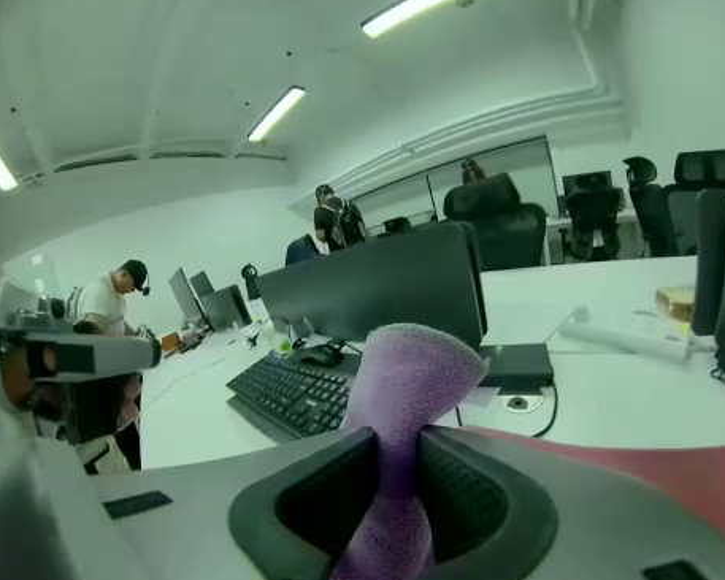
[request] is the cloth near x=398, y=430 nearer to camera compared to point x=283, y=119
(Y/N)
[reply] Y
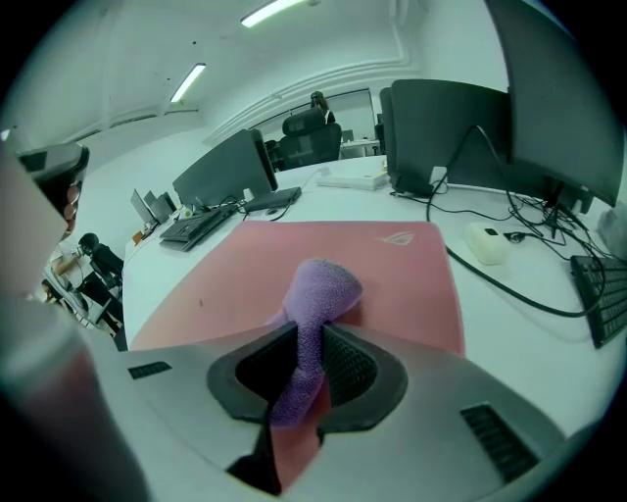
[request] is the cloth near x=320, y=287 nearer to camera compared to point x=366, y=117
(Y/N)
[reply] Y
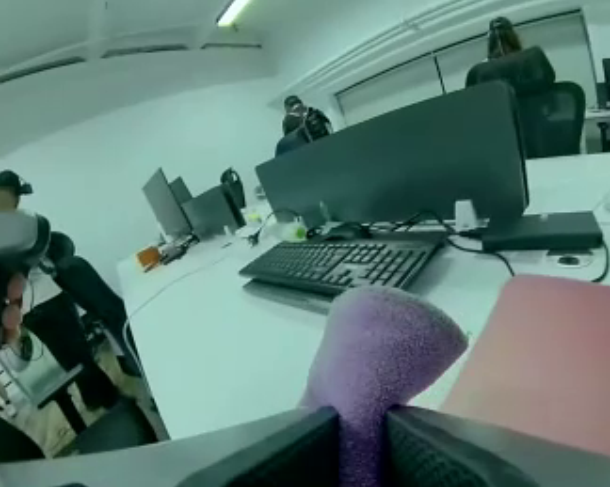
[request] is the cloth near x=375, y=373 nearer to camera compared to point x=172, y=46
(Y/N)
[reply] Y
